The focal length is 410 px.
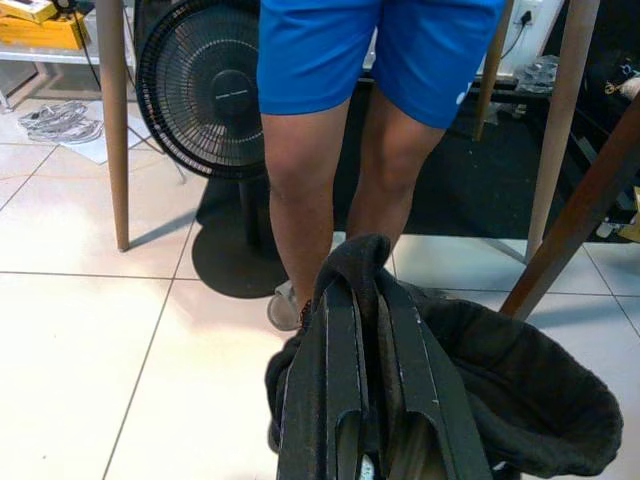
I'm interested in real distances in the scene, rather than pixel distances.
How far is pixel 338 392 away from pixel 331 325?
15mm

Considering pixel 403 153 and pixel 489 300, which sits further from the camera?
pixel 489 300

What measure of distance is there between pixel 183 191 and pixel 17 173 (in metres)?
0.525

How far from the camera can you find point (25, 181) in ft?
3.949

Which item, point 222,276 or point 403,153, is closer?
point 403,153

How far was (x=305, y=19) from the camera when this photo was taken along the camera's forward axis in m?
0.451

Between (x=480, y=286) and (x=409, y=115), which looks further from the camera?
(x=480, y=286)

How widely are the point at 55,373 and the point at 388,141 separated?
0.778 m

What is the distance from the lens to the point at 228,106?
72.2 cm

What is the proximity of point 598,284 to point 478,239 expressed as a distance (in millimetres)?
304

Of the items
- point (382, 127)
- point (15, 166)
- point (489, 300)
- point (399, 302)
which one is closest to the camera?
point (399, 302)

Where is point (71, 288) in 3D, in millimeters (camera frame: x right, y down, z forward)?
(-581, 125, 940)

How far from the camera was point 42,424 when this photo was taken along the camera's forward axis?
740 millimetres

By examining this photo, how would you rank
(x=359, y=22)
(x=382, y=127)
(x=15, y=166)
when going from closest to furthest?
1. (x=359, y=22)
2. (x=382, y=127)
3. (x=15, y=166)

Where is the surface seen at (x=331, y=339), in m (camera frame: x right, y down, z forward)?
(0.002, 0.020, 0.078)

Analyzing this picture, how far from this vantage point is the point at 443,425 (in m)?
0.066

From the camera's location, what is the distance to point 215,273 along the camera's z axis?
969 mm

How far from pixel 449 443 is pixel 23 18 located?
5.696 feet

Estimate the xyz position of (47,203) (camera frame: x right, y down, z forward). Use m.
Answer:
(-0.770, -0.088, 1.138)

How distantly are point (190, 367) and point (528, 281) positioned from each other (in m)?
0.694

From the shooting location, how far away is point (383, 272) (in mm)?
99

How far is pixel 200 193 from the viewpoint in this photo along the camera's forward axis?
1.187m

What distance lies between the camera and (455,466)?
6.1cm
